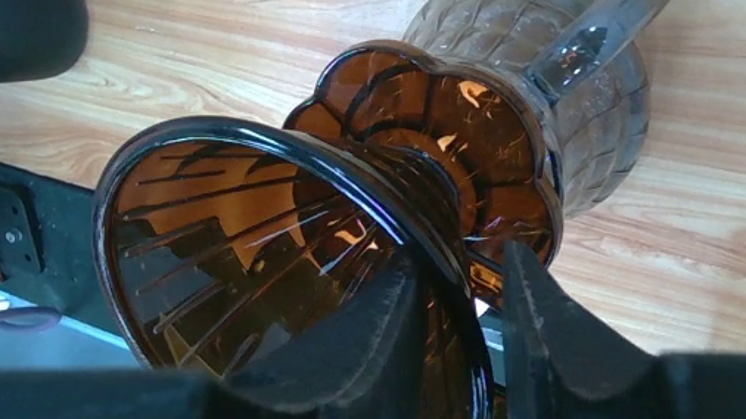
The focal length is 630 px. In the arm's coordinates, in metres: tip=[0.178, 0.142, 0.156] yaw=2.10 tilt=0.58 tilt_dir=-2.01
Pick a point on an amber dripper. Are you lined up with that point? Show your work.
Amber dripper: pixel (463, 134)
Spot straight below the gripper: (467, 214)
Gap right in the picture: about -0.004 m
Gap up in the picture: about 0.019 m
Picture right, in the arm's axes = (cos(yaw), sin(yaw)) = (cos(2.10), sin(2.10)) = (-0.505, 0.863)
Picture up, in the arm's axes = (-sin(yaw), cos(yaw)) = (-0.863, -0.505)
Move = gap right * picture right + gap up * picture up = -0.004 * (-0.505, 0.863) + 0.019 * (-0.863, -0.505) = (-0.014, -0.013) m
Goal = tip + move = (0.178, 0.142) + (-0.014, -0.013) = (0.164, 0.129) m
Distance to move = sqrt((-0.014)^2 + (-0.013)^2) = 0.019 m
Lined up (within 0.02 m)? 0.019 < 0.02, so yes
